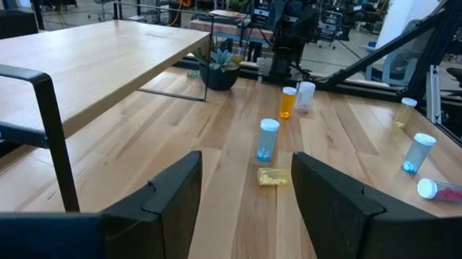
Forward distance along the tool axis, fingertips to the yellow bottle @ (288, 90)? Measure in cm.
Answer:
Approx. 40.9 centimetres.
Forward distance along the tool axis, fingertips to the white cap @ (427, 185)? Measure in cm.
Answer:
Approx. 20.3 centimetres.
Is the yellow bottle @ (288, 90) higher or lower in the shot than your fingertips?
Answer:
Higher.
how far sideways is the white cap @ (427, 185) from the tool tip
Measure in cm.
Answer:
Right: 26.5 centimetres.
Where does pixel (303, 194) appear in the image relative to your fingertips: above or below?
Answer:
Below.
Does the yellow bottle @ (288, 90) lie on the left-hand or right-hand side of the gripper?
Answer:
Right.
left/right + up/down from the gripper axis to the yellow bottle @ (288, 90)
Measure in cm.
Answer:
Right: 10.9 centimetres / down: 6.5 centimetres.
